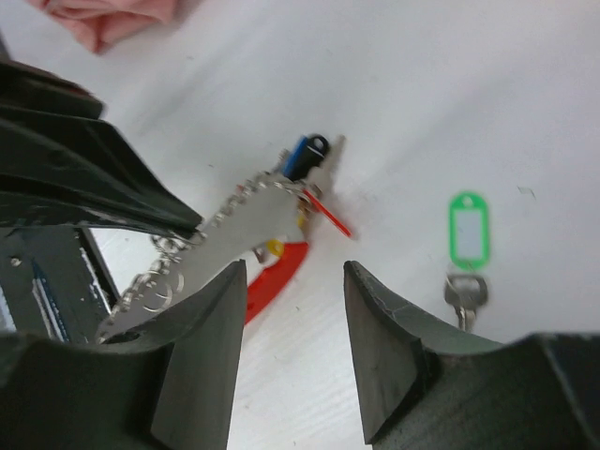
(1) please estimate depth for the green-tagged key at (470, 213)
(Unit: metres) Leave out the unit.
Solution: 0.228
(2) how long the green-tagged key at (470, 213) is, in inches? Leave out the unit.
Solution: 1.9
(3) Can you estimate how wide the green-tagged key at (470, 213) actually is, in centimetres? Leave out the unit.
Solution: 2.3
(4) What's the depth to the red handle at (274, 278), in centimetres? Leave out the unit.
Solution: 25.1
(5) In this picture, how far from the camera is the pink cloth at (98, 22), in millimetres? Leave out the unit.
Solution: 334
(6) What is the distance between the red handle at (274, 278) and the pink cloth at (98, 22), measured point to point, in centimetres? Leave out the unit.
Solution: 29.1
